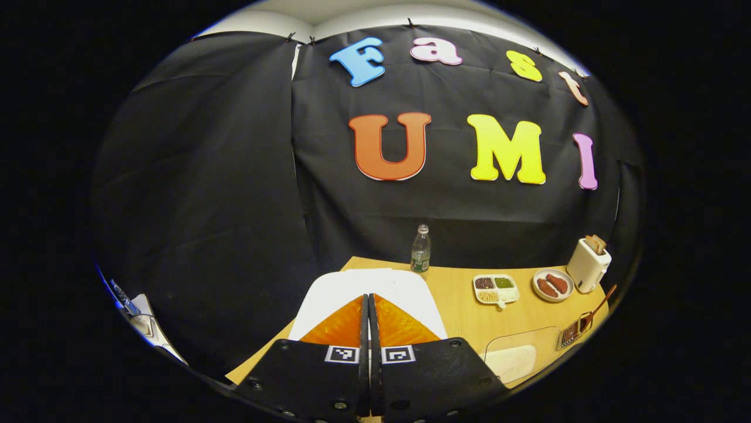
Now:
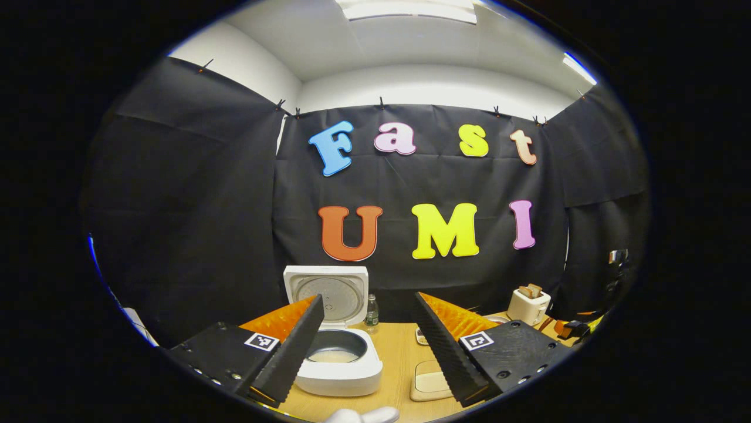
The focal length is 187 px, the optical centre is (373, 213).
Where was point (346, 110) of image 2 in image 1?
[370, 30]
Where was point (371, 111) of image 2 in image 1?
[400, 30]
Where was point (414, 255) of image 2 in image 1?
[473, 174]
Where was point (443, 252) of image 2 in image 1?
[507, 175]
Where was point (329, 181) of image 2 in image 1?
[359, 91]
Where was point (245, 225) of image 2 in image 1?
[260, 154]
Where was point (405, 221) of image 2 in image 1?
[460, 131]
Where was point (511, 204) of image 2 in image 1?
[575, 135]
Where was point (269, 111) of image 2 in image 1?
[278, 43]
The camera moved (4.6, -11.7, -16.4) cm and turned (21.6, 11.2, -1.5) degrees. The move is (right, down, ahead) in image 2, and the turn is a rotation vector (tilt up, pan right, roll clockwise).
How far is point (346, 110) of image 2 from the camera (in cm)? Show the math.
Same point in image 1: (370, 30)
Lens distortion: too large to triangulate
Estimated depth ≈ 97.7 cm
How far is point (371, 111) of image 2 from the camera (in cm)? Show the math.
Same point in image 1: (400, 30)
Lens distortion: too large to triangulate
Estimated depth ≈ 96.9 cm
